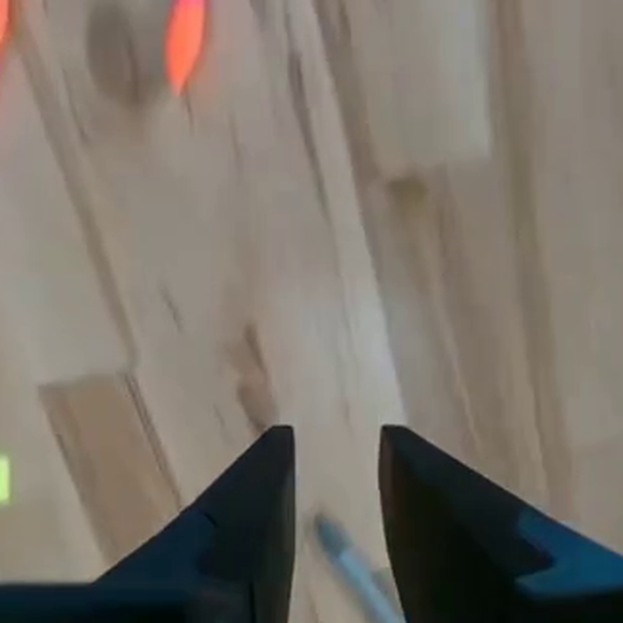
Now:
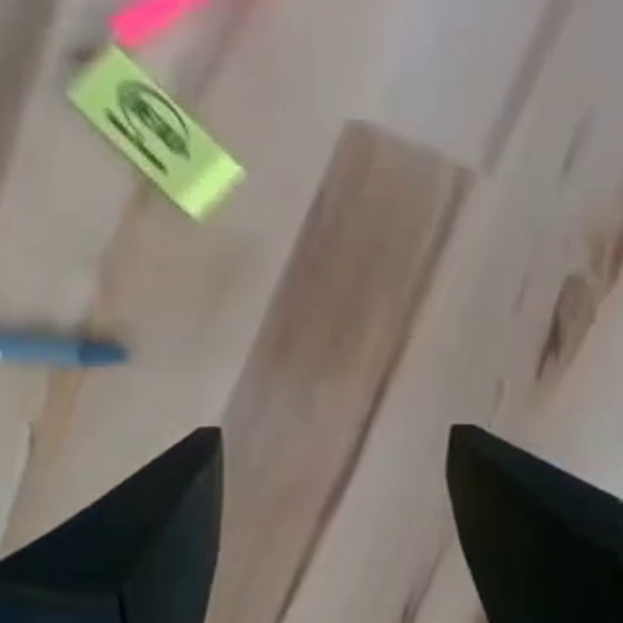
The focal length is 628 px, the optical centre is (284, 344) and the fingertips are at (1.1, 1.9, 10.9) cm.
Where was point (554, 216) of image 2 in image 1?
[197, 357]
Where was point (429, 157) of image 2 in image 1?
[100, 378]
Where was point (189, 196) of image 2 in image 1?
out of view
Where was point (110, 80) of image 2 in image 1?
out of view
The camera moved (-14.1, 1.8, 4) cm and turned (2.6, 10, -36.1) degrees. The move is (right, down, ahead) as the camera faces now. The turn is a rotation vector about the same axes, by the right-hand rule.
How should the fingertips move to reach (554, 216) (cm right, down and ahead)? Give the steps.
Same point in image 1: (197, 357)
Lens distortion: small
With the camera's turn undone = (197, 357) rotated by (-2.6, -10, 36.1) degrees = (89, 294)
Disparity in x = 89 − 554 = -465 px
Pixels from centre = 89 − 284 = -195 px
Depth = (focal length × move right − pixels from centre × move ahead) ÷ disparity = (628 × (-14.1) − (-195) × 4) ÷ (-465) = (-8854.8 − (-780)) ÷ (-465) = -8074.8 ÷ (-465) = 17.4 cm
Right of the camera = (x − centre x) × depth ÷ focal length = (554 − 284) × 17.4 ÷ 628 = 7.5 cm
Down from the camera = (y − centre y) × depth ÷ focal length = (216 − 344) × 17.4 ÷ 628 = -3.5 cm
Offset = (right, down, depth) − fingertips = (7.5, -3.5, 17.4) − (1.1, 1.9, 10.9) = (6.4, -5.4, 6.5) cm
If I closed now, would that point be between the fingertips? no
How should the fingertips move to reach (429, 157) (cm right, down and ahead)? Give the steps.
Same point in image 1: (100, 378)
Lens distortion: small
With the camera's turn undone = (100, 378) rotated by (-2.6, -10, 36.1) degrees = (-11, 250)
Disparity in x = -11 − 429 = -440 px
Pixels from centre = -11 − 284 = -295 px
Depth = (focal length × move right − pixels from centre × move ahead) ÷ disparity = (628 × (-14.1) − (-295) × 4) ÷ (-440) = (-8854.8 − (-1180)) ÷ (-440) = -7674.8 ÷ (-440) = 17.4 cm
Right of the camera = (x − centre x) × depth ÷ focal length = (429 − 284) × 17.4 ÷ 628 = 4.0 cm
Down from the camera = (y − centre y) × depth ÷ focal length = (157 − 344) × 17.4 ÷ 628 = -5.2 cm
Offset = (right, down, depth) − fingertips = (4.0, -5.2, 17.4) − (1.1, 1.9, 10.9) = (2.9, -7.1, 6.5) cm
If I closed now, would that point be between the fingertips? no
